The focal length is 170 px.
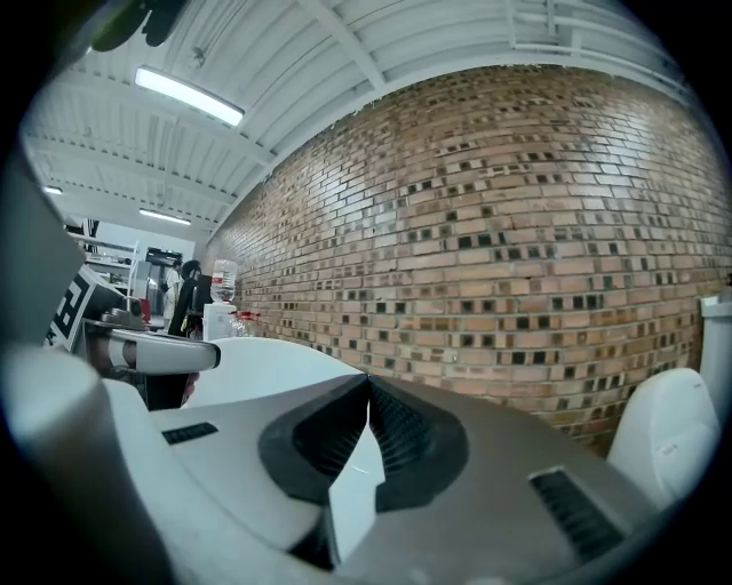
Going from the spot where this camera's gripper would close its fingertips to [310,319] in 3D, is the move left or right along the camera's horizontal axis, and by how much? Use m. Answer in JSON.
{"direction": "left", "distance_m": 0.318}

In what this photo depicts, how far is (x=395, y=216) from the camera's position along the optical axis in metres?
0.745

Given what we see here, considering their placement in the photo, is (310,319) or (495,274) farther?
(310,319)

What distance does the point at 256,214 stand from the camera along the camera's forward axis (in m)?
1.674

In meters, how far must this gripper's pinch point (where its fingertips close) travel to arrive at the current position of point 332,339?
0.802

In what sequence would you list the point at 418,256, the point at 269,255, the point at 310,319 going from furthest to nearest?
the point at 269,255, the point at 310,319, the point at 418,256

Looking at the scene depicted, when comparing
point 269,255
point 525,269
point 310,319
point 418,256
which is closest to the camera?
point 525,269

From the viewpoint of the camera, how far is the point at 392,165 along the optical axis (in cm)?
78.1

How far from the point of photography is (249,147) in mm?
1546

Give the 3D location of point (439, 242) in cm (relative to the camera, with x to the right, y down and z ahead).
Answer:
(28.4, -17.2, 62.8)

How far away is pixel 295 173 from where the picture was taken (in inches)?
51.77

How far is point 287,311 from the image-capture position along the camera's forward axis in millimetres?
1096

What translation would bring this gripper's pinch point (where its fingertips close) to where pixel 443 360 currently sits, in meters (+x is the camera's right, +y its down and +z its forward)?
(0.287, 0.217, 0.465)

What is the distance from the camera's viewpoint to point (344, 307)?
83.8cm

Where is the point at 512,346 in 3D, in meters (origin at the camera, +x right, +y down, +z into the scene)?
(0.486, 0.199, 0.453)

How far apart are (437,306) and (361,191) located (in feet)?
2.329

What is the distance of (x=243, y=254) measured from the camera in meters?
1.737

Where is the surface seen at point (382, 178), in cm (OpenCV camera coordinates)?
(8.3, -56.1, 80.5)

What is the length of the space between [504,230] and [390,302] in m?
0.520

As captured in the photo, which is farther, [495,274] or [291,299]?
[291,299]

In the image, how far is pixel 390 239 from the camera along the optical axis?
2.444 feet

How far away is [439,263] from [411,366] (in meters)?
0.416

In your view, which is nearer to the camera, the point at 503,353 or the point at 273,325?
the point at 503,353

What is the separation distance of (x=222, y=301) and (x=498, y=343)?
2.076 m

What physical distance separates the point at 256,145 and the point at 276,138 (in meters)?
0.285

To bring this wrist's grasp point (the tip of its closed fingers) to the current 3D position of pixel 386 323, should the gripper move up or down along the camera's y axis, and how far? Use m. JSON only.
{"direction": "down", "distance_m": 0.103}

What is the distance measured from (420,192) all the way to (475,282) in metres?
0.452
